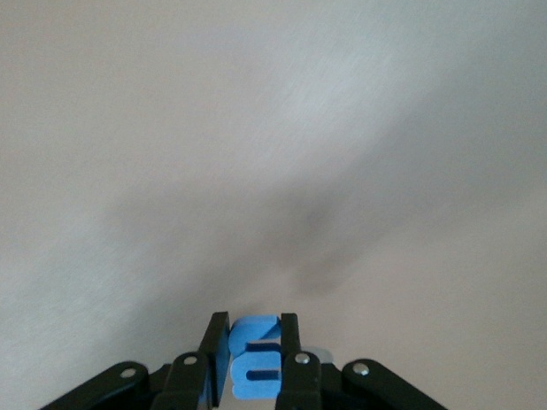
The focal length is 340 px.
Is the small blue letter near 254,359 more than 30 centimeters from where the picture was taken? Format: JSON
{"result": false}
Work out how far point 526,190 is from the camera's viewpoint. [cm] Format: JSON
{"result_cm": 21.7}
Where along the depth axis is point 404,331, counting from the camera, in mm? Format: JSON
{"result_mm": 226}
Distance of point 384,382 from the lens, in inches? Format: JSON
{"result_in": 4.0}
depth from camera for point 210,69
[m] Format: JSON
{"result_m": 0.204}
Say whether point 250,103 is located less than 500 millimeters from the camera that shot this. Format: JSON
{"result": true}
